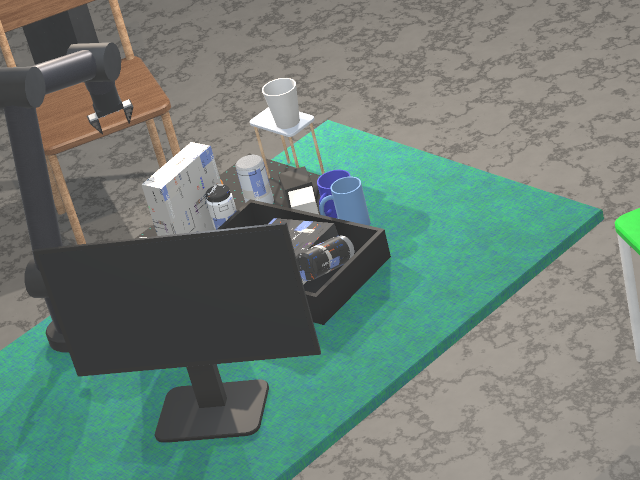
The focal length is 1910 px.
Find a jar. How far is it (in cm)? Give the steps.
Position in the image: (324, 257)
Edge pixels: (318, 244), (331, 270)
Size in pixels = sqrt((331 - 318)^2 + (270 - 244)^2) = 29 px
True size: about 6.5 cm
Distance = focal length * true size / size in pixels = 1910 * 6.5 / 29 = 428.1 cm
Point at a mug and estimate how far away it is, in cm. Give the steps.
Position in the image: (348, 200)
Edge pixels: (343, 219), (353, 177)
Size in pixels = sqrt((353 - 343)^2 + (219 - 177)^2) = 43 px
True size: about 10.1 cm
Distance = focal length * true size / size in pixels = 1910 * 10.1 / 43 = 448.6 cm
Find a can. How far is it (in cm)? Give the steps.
Position in the image: (254, 179)
Edge pixels: (247, 155), (259, 200)
Size in pixels = sqrt((259 - 247)^2 + (200 - 155)^2) = 47 px
True size: about 11.0 cm
Distance = focal length * true size / size in pixels = 1910 * 11.0 / 47 = 447.0 cm
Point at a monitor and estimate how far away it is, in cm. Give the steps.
Position in the image: (185, 317)
Edge pixels: (68, 350), (313, 324)
Size in pixels = sqrt((313 - 68)^2 + (350 - 324)^2) = 246 px
True size: about 50.9 cm
Distance = focal length * true size / size in pixels = 1910 * 50.9 / 246 = 395.2 cm
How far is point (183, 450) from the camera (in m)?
3.803
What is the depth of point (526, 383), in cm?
523.1
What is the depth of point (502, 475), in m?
4.943
